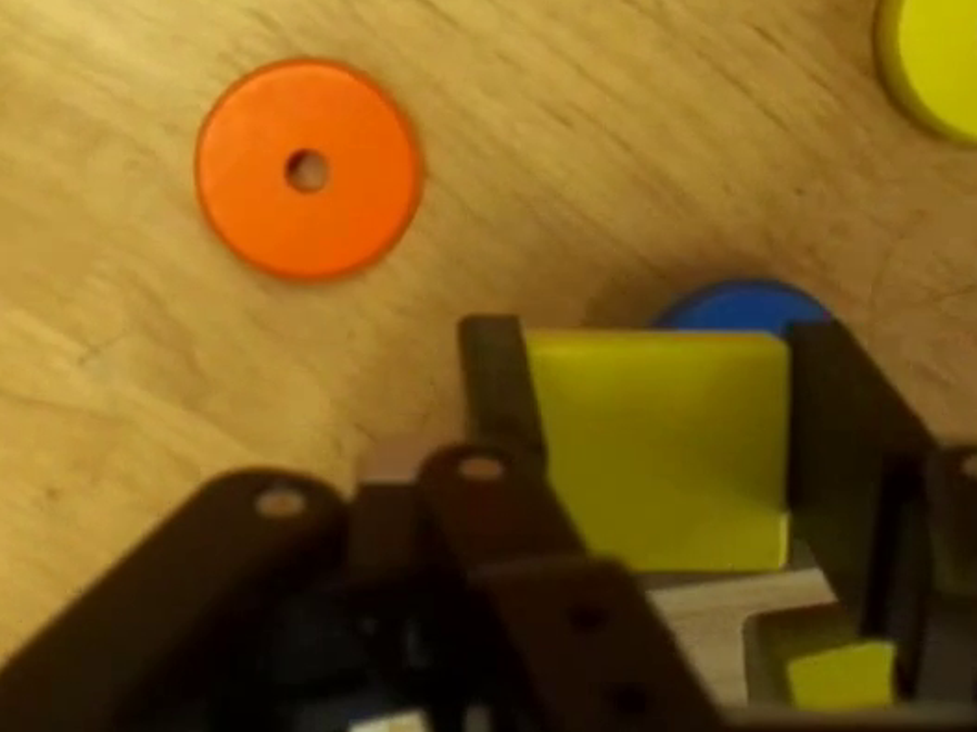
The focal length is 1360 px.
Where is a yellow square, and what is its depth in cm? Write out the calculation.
Pixel: (657, 453)
Endpoints: (658, 332), (658, 575)
Span in the image = 575 - 332 = 243 px
True span ~ 3.1 cm
Depth = focal length * true span / span in the image = 1360 * 3.1 / 243 = 17.3 cm
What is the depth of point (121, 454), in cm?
23.8
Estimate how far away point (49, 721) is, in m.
0.092
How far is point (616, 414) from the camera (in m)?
0.162
